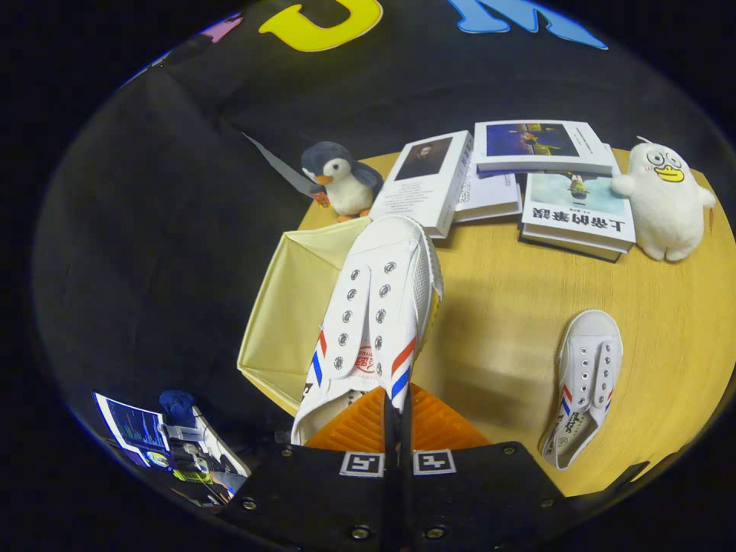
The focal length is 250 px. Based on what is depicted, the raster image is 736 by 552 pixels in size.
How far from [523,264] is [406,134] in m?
0.566

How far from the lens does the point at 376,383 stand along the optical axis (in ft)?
0.431

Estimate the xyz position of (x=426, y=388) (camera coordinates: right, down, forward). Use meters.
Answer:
(0.085, 0.196, 0.339)

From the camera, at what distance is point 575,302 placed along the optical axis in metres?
0.260

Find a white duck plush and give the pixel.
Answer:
(667, 199)

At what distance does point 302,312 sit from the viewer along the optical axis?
45.1 cm

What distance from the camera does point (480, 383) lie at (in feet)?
0.977

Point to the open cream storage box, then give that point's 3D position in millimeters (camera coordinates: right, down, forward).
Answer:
(291,307), at (-136, 61, 429)

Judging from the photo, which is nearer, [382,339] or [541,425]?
[382,339]

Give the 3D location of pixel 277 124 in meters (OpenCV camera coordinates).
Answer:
(-0.361, -0.651, 0.740)

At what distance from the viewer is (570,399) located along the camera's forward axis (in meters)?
0.181

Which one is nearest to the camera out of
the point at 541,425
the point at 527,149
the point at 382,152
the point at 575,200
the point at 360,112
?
the point at 541,425

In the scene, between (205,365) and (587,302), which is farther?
(205,365)

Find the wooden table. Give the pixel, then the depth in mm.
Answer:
(514, 322), 306 mm

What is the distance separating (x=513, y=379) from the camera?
273 mm

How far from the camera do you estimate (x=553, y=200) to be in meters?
0.273

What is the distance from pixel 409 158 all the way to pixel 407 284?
1.540 feet

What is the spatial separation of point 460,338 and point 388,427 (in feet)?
0.947

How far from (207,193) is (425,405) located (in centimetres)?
110.1

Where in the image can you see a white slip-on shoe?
[376, 307]

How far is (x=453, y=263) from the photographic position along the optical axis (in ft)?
1.310

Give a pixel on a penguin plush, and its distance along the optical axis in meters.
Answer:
(341, 178), 0.464 meters
